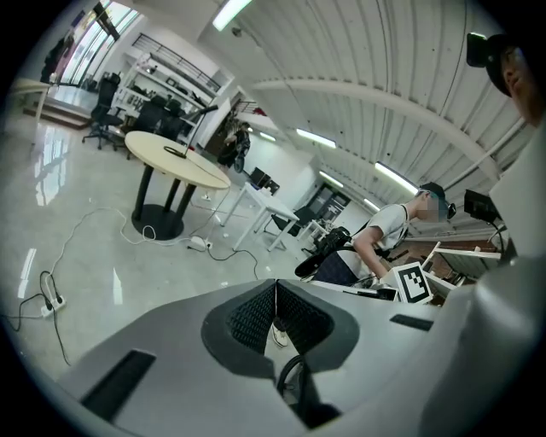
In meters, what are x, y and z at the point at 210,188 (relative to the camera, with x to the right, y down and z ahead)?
(-0.430, -0.199, 0.804)

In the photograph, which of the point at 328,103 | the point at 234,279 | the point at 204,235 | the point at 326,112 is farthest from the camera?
the point at 326,112

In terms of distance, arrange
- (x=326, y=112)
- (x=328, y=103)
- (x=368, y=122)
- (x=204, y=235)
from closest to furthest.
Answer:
(x=204, y=235) < (x=368, y=122) < (x=328, y=103) < (x=326, y=112)

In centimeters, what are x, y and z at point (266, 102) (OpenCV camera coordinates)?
(-23.0, -353.9, 317.9)

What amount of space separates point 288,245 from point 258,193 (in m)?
1.675

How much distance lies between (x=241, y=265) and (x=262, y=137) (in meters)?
6.260

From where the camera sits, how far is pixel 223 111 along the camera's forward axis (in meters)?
4.043

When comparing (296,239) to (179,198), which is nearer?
(179,198)

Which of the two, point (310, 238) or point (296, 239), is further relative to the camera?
point (310, 238)

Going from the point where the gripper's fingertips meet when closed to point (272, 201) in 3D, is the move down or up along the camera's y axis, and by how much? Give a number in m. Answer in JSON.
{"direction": "up", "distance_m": 0.268}

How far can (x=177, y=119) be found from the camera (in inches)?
68.67

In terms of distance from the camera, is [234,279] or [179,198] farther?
[179,198]

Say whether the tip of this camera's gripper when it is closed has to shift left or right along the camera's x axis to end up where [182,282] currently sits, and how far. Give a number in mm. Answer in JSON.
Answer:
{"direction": "left", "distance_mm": 725}

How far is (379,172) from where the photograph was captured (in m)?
2.626

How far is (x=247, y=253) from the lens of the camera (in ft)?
5.657

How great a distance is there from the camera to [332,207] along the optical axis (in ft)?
18.541

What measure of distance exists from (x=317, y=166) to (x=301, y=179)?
3.451 ft

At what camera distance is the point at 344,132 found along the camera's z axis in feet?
7.839

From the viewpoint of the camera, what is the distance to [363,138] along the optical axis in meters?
2.086

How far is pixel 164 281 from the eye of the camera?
28.16 inches

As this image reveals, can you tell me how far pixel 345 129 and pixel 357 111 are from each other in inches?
27.87

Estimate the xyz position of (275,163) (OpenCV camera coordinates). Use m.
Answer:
(0.085, -2.403, 5.435)

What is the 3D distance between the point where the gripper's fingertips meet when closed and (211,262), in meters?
1.316

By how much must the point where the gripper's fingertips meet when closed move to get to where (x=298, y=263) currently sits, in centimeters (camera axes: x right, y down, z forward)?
(46.5, 84.6, 231.5)

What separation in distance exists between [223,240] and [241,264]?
0.404 m

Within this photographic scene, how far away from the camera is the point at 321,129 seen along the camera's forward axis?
9.614 feet

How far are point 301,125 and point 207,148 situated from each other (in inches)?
158.01
